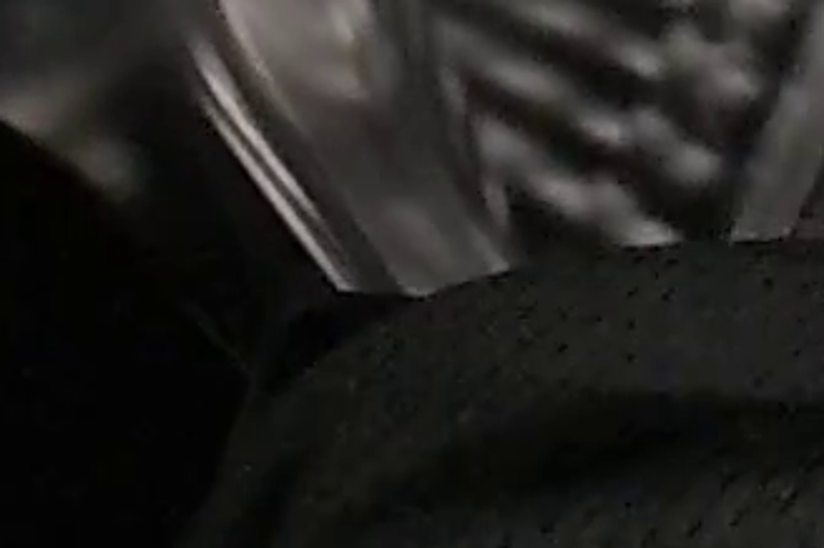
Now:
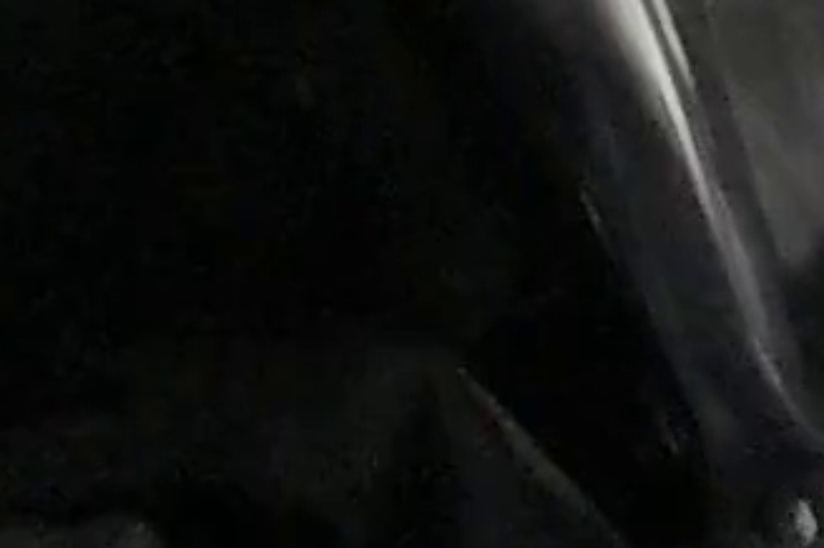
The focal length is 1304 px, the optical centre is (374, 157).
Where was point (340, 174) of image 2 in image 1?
[23, 344]
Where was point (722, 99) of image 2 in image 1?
[344, 215]
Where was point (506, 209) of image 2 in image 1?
[182, 348]
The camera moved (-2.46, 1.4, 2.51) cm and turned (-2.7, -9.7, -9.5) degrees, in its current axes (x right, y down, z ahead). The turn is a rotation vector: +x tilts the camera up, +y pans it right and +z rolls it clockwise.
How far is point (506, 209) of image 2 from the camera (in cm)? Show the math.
Same point in image 1: (182, 348)
Lens distortion: small
With the camera's turn undone = (182, 348) rotated by (2.7, 9.7, 9.5) degrees = (380, 268)
Shift in x = 380 - 506 = -126 px
Pixels from centre = 380 - 374 = 6 px
Depth = (focal length * move right - pixels from centre * move ahead) / shift = (1304 * (-2.46) - 6 * 2.51) / (-126) = (-3207.84 - 15.06) / (-126) = -3222.9 / (-126) = 25.6 cm
